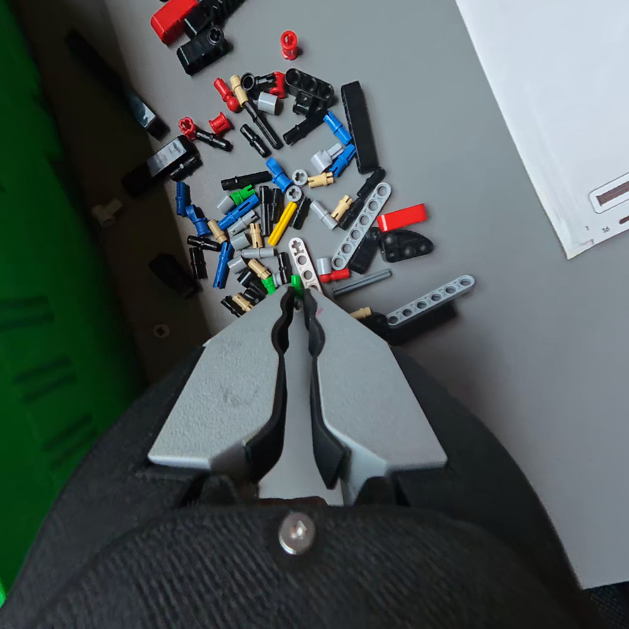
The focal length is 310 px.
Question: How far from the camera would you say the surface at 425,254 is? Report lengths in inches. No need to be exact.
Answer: approx. 6 inches

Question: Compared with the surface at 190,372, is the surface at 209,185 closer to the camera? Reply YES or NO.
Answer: NO

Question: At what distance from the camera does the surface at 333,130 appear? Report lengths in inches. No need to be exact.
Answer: approx. 6 inches

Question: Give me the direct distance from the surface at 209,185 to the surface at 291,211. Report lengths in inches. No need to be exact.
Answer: approx. 2 inches

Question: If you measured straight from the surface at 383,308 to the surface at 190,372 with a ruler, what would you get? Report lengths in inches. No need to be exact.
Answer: approx. 4 inches

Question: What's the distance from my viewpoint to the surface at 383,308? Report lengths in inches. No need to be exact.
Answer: approx. 6 inches

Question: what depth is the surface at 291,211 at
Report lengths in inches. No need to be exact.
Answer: approx. 6 inches

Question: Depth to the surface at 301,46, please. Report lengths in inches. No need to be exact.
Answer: approx. 6 inches

